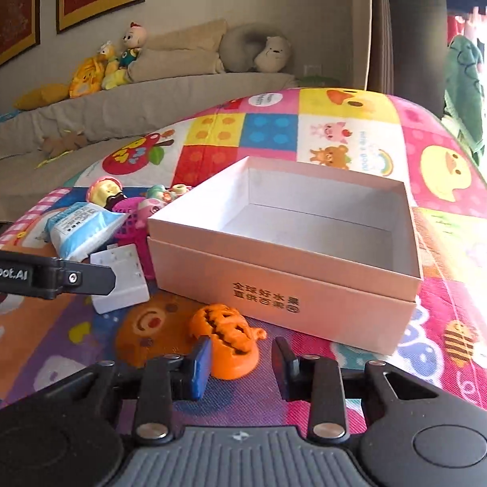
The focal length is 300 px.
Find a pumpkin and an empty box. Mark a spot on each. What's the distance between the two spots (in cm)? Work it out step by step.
Pumpkin: pixel (229, 341), depth ≈ 18.1 cm
Empty box: pixel (317, 305), depth ≈ 19.4 cm
Gap across the image ≈ 6.2 cm
Depth gap = 19.4 - 18.1 = 1.3 cm
Total distance = √(gap across the image² + depth gap²) = √(6.2² + 1.3²) = 6.3 cm
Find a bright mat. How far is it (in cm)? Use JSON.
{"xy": [438, 169], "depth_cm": 44.2}
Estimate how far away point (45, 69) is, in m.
1.361
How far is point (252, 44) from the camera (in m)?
1.052
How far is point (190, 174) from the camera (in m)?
0.476
